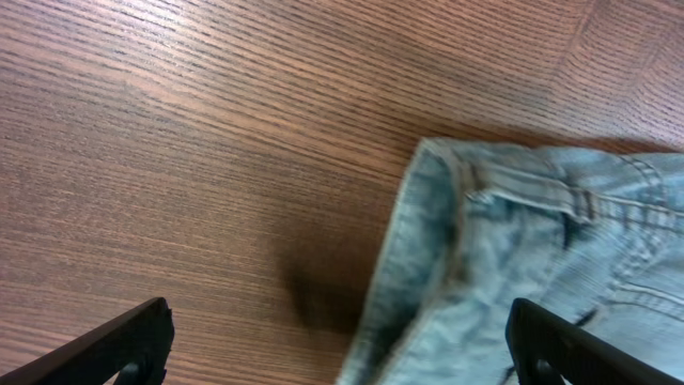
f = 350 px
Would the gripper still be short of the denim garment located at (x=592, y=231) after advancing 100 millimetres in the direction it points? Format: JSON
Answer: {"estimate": false}
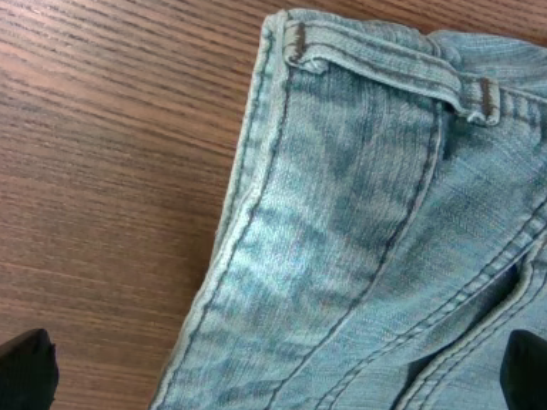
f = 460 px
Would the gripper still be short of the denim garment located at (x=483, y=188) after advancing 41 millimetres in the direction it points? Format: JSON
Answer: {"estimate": true}
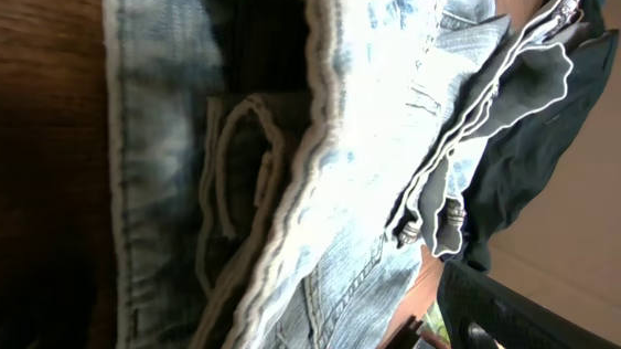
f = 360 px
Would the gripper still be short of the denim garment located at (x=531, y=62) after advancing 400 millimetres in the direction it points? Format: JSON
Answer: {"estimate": false}
